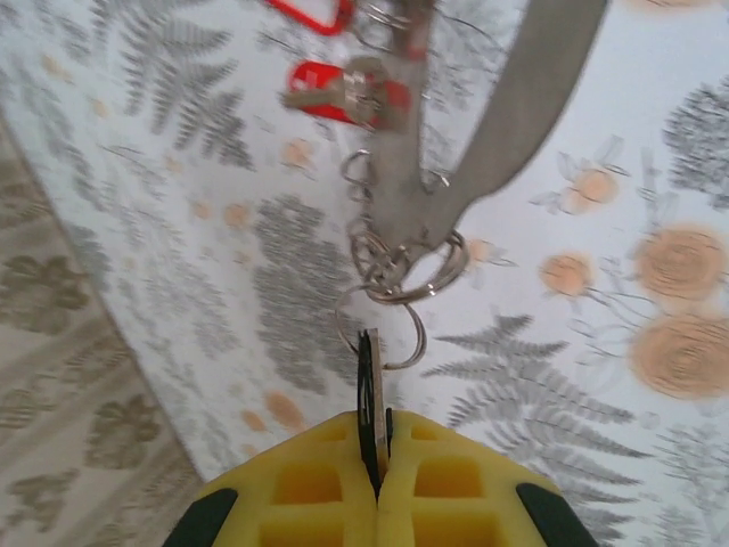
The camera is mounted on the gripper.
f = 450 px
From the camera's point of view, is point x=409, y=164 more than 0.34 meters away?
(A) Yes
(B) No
B
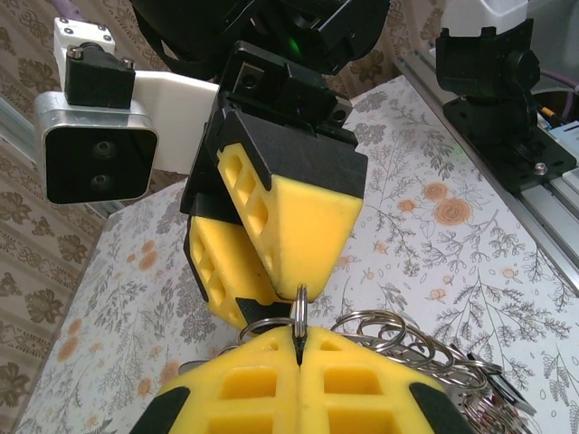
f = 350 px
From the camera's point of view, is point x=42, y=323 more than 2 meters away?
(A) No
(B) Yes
A
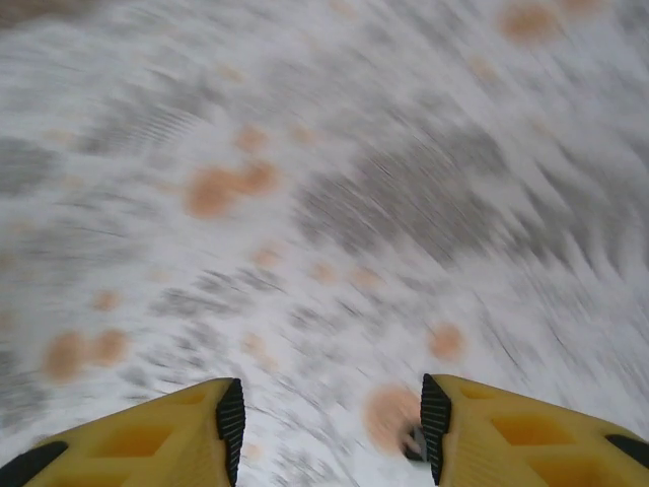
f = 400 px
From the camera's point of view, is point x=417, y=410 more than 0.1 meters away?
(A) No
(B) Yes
B
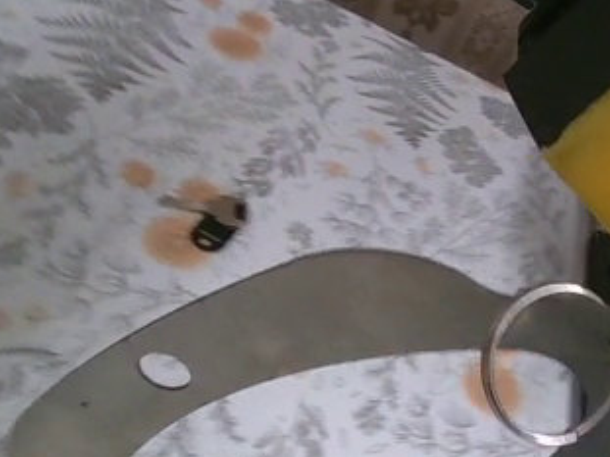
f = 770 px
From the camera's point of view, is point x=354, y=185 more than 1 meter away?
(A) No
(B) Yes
A
